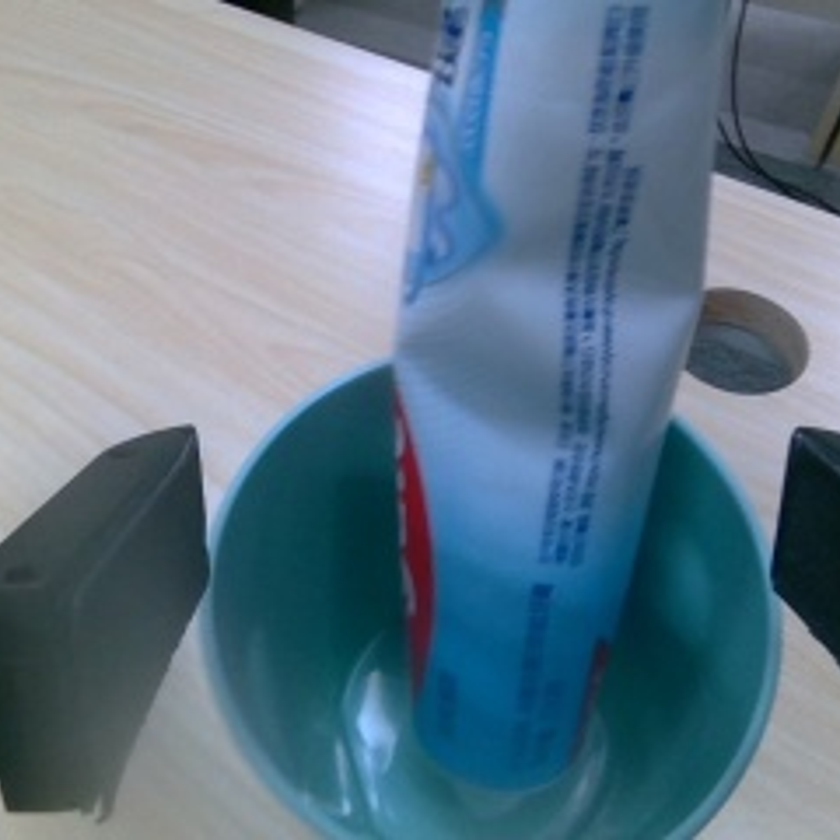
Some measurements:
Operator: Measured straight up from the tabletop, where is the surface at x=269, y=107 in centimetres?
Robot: 0.0 centimetres
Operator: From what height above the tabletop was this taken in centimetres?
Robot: 20.7 centimetres
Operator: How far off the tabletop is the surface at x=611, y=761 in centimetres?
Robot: 2.2 centimetres
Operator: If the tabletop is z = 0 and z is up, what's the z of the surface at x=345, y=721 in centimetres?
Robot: 1.9 centimetres
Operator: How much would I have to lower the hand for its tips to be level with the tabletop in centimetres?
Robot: 11.1 centimetres
